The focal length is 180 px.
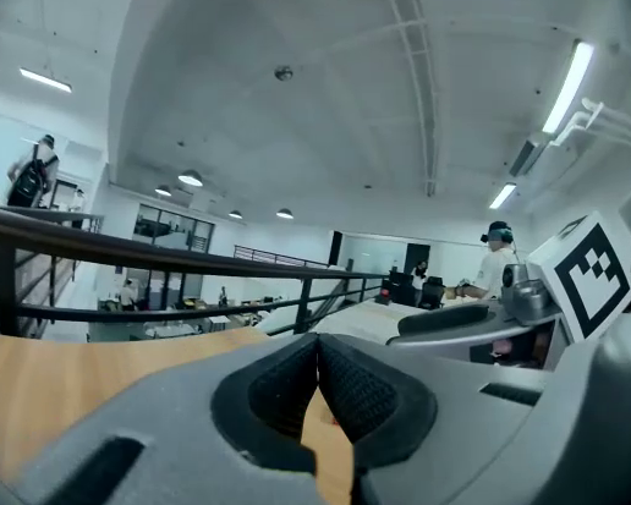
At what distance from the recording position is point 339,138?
131.30 inches

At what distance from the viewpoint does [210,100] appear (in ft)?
8.08

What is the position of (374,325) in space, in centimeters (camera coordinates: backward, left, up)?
(-107.7, -36.5, -45.6)

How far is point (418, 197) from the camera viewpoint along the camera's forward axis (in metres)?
4.82

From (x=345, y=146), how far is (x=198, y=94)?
9.923 ft

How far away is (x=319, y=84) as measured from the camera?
2137 millimetres

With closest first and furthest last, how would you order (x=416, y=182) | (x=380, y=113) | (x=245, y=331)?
1. (x=245, y=331)
2. (x=380, y=113)
3. (x=416, y=182)

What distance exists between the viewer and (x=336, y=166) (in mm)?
4389

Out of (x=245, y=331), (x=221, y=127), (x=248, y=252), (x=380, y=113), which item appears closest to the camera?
(x=245, y=331)

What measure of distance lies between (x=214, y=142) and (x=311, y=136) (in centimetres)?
241.5

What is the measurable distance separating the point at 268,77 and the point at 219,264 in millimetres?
2984

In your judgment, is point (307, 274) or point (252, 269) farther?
point (307, 274)

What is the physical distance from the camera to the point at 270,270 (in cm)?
93.0

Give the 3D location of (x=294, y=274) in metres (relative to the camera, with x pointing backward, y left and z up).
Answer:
(-1.106, 0.129, -0.133)

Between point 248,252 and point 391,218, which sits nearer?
point 391,218

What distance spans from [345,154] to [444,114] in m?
2.24

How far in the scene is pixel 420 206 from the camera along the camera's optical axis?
4.82 m

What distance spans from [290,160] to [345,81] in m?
2.58

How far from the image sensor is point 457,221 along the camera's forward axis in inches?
172.88

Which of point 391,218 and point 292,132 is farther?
point 391,218

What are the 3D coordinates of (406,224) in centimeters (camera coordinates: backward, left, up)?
(-494.3, -261.5, 79.3)

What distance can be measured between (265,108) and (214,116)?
1161 mm

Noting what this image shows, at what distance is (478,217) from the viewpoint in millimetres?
4168
